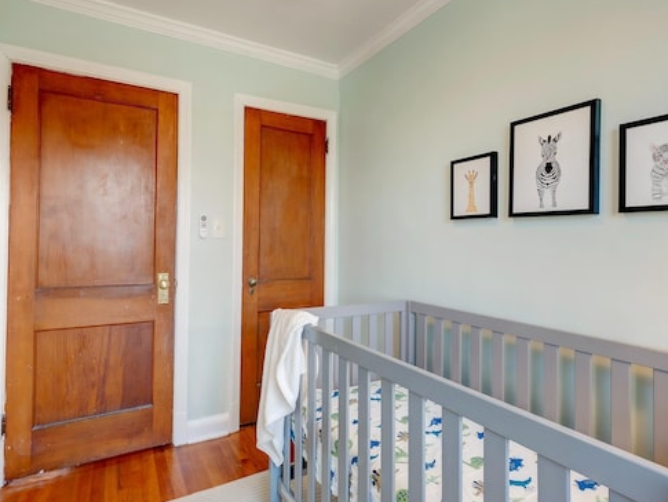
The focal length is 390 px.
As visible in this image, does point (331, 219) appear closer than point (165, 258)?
No

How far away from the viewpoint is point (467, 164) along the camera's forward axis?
1.85 metres

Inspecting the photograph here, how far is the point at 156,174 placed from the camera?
2.18 metres

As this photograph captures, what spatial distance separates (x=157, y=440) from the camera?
7.24 ft

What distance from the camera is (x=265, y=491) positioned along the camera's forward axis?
1.86 metres

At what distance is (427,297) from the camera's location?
6.77 feet

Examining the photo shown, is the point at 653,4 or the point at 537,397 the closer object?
the point at 653,4

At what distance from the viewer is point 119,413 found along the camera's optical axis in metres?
2.11

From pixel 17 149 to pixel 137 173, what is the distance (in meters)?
0.54

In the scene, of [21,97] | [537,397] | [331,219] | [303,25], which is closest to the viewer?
[537,397]

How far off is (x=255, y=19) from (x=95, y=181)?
125cm

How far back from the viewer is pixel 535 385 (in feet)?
5.10

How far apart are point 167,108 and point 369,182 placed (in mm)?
1285

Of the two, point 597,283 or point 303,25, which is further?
point 303,25

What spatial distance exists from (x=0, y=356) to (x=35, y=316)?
0.74ft

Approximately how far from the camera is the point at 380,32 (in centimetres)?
233

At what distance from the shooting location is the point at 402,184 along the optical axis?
226cm

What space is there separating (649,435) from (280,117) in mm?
2383

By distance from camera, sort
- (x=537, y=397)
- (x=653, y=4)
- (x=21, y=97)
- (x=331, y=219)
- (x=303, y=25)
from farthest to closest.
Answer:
(x=331, y=219) > (x=303, y=25) > (x=21, y=97) > (x=537, y=397) > (x=653, y=4)

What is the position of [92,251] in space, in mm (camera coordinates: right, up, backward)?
(-1286, -3, -2025)

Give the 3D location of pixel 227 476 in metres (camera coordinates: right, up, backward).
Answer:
(-0.55, -1.15, -1.97)

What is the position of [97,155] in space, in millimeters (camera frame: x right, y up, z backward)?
(-1265, 510, -2031)

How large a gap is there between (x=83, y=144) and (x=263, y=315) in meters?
1.41
